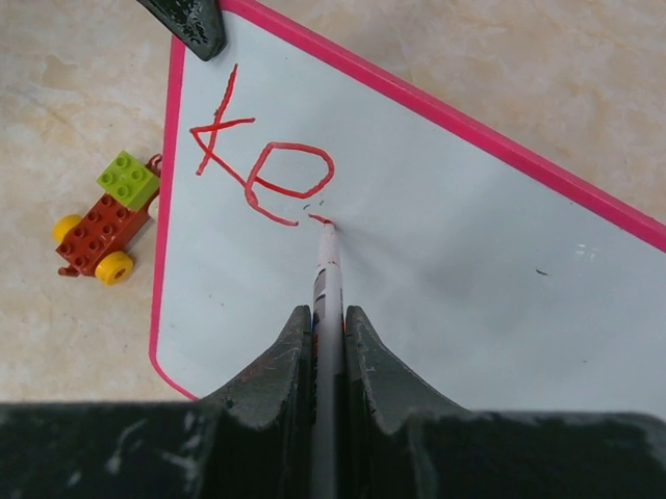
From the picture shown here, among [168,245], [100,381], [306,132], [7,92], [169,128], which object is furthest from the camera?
[7,92]

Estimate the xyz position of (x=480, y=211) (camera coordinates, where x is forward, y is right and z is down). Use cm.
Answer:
(15.6, 5.2, -1.3)

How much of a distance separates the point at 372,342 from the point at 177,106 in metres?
0.141

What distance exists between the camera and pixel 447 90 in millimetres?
383

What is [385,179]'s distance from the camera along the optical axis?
0.166m

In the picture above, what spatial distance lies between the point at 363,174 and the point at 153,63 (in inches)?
12.54

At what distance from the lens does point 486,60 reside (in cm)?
38.5

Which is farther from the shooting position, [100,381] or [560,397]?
[100,381]

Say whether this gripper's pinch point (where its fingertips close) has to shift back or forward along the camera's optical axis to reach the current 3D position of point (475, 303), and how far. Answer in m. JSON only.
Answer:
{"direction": "forward", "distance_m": 0.030}

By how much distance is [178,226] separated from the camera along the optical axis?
0.235 m

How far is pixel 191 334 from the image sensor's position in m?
0.289

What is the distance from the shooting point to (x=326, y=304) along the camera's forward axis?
133mm

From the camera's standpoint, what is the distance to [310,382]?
0.266 ft

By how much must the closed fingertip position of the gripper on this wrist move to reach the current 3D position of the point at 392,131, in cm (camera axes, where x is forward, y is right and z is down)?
(0.5, 2.0, -6.2)

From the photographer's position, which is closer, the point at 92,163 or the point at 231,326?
the point at 231,326

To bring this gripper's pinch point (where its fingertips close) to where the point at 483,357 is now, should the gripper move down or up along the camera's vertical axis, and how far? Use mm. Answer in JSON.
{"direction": "down", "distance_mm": 25}

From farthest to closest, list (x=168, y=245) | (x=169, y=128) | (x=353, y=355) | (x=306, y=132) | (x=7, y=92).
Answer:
(x=7, y=92) > (x=168, y=245) > (x=169, y=128) > (x=306, y=132) > (x=353, y=355)

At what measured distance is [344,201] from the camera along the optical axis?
0.179 metres

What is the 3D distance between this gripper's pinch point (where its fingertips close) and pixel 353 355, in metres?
0.054

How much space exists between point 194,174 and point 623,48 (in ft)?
1.265

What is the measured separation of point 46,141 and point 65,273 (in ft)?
0.416

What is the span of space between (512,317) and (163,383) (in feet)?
0.962

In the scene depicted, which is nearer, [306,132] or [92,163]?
[306,132]

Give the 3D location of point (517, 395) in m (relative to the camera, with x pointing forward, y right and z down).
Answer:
(0.196, 0.082, 0.065)

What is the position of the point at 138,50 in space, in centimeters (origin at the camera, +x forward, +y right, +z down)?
(40.3, -17.2, -17.7)

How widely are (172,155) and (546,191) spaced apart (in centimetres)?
15.9

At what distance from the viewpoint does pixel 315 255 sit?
20.3cm
